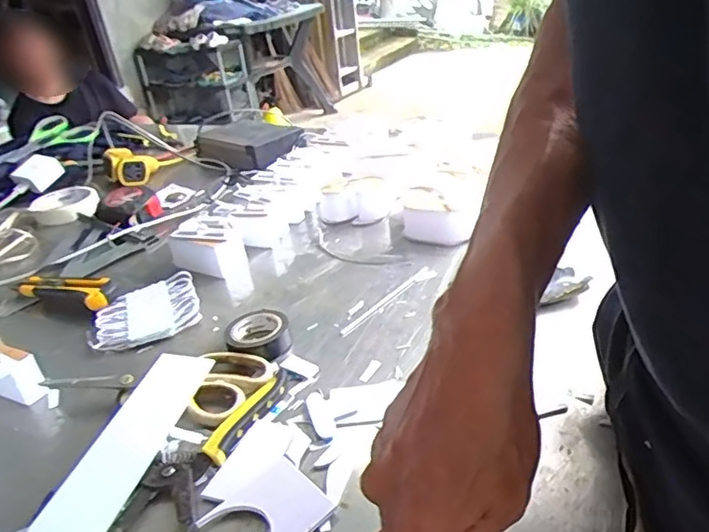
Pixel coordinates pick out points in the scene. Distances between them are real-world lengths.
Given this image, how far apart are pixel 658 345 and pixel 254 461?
28.8 cm

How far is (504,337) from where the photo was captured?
252 mm

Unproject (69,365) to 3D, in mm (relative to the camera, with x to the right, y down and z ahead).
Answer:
(-269, 94, 564)

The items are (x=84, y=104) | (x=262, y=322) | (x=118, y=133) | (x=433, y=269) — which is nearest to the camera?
(x=262, y=322)

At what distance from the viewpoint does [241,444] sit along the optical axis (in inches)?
17.50

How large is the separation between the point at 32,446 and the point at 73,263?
0.277 m

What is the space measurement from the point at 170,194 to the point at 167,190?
0.013 metres

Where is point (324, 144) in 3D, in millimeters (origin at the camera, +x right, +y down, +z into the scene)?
(-48, -194, 932)

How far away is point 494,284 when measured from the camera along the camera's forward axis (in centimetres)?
26.1

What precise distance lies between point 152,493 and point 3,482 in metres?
0.184

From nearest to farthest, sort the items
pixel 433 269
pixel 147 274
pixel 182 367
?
pixel 182 367, pixel 433 269, pixel 147 274

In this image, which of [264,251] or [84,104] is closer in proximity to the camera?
[264,251]

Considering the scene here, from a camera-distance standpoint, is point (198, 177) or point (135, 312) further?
point (198, 177)

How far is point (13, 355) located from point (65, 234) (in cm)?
37.3

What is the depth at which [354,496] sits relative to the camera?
15.42 inches

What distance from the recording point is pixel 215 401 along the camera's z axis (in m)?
0.494

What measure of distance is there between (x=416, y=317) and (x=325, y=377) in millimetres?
114

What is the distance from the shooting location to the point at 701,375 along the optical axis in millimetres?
237

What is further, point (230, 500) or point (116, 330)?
point (116, 330)

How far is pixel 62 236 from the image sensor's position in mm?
847

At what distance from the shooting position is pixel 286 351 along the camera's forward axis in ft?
1.780

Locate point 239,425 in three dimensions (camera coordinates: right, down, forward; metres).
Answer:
(-0.088, 0.123, 0.452)

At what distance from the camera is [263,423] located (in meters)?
0.463
